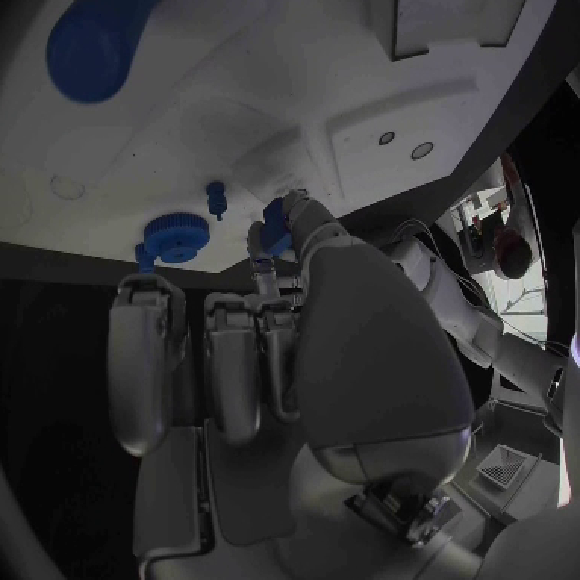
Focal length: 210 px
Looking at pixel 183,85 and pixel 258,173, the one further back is pixel 258,173.
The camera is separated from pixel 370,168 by 15.6cm.
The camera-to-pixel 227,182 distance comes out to 13.7cm.
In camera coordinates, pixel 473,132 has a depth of 12.1cm.
